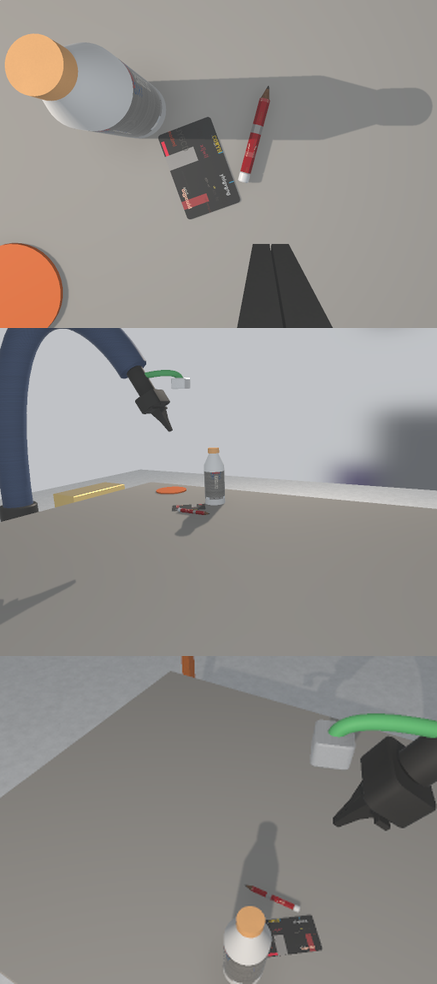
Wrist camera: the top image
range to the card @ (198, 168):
294 mm
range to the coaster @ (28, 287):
308 mm
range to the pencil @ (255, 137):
281 mm
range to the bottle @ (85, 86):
170 mm
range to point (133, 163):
300 mm
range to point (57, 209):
307 mm
